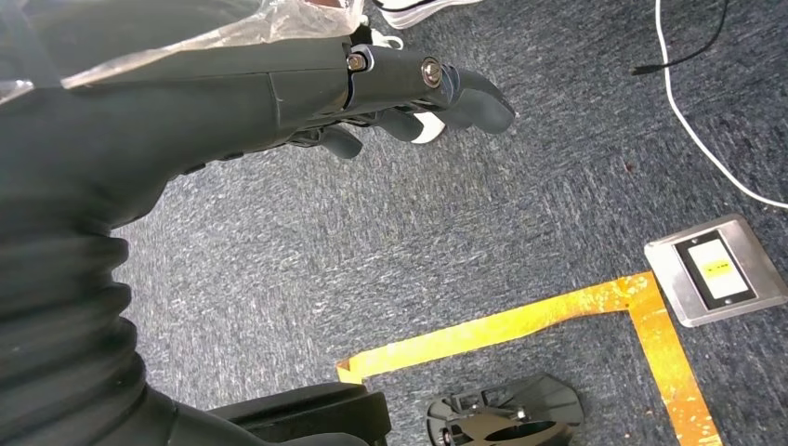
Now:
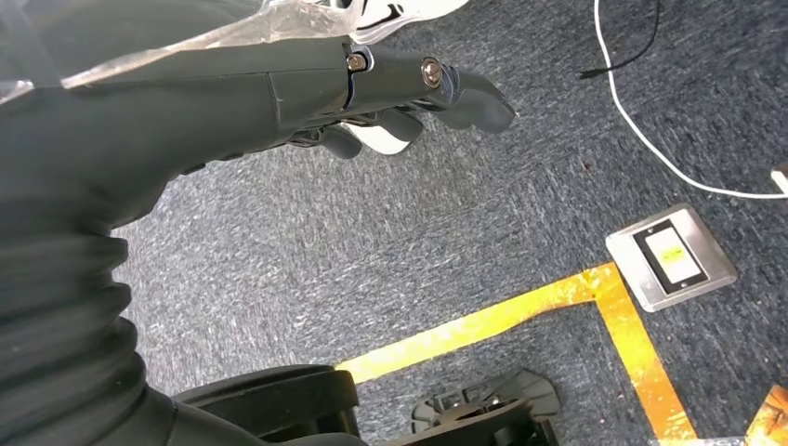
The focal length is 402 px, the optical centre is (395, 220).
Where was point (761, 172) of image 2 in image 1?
out of view
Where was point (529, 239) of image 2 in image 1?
[561, 241]
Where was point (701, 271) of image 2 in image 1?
[748, 288]
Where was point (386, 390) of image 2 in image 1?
[402, 384]
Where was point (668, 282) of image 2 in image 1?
[710, 297]
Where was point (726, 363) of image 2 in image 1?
[769, 389]
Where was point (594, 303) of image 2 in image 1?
[626, 313]
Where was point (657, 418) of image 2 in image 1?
[687, 439]
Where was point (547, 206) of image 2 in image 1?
[583, 208]
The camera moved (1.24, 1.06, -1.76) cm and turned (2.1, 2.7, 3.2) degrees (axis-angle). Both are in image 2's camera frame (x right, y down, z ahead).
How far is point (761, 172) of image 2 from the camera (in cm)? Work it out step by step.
Same point in image 1: out of view, so can't triangulate
Depth by eye ≈ 50.5 cm
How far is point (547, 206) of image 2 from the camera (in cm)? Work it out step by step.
Same point in image 1: (583, 208)
Lens distortion: small
Corrected for the turn = (583, 208) rotated by (-2.1, -2.7, -3.2) degrees = (560, 213)
Shift in x = 560 − 547 = 13 px
Pixels from centre = 560 − 395 = 165 px
Depth = (focal length × move right − pixels from centre × move ahead) / shift = (402 × 1.24 − 165 × (-1.76)) / 13 = (498.48 − (-290.4)) / 13 = 788.88 / 13 = 60.7 cm
